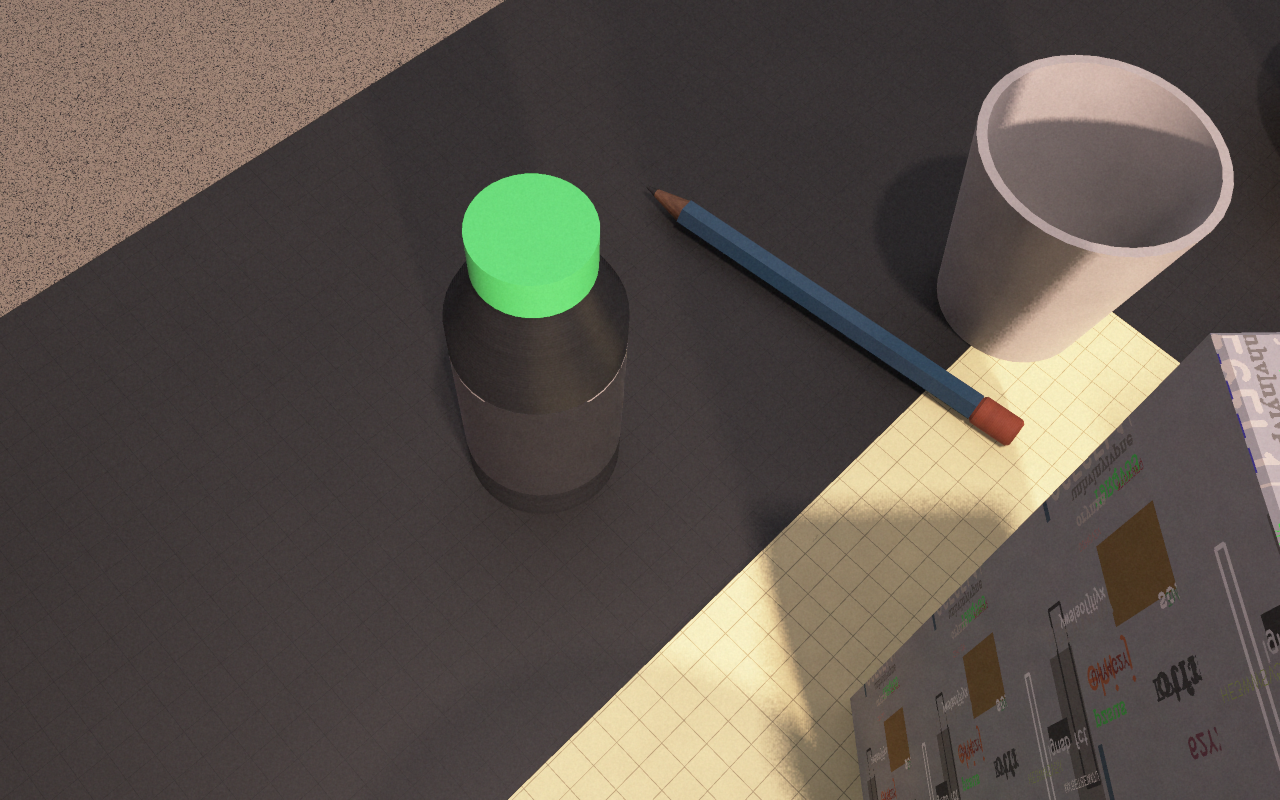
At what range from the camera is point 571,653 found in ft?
1.022

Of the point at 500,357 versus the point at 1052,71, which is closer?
the point at 500,357

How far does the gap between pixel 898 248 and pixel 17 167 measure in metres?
1.166

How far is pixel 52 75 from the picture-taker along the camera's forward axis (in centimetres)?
128.9

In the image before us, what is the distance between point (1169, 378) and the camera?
0.142 meters

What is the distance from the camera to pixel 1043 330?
0.337 m

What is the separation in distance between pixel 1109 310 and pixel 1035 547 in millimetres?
172

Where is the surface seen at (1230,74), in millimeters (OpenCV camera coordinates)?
(227, -125, 427)

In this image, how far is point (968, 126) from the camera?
1.340ft

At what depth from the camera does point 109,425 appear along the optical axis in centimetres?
33.6

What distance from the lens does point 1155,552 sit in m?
0.146

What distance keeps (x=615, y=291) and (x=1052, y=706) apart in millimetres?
136

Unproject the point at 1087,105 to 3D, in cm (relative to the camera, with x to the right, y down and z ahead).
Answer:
(13.4, -8.8, 33.3)

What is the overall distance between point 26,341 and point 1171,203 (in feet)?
1.154

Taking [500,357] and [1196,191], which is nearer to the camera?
[500,357]

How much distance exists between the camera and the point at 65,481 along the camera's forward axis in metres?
0.327
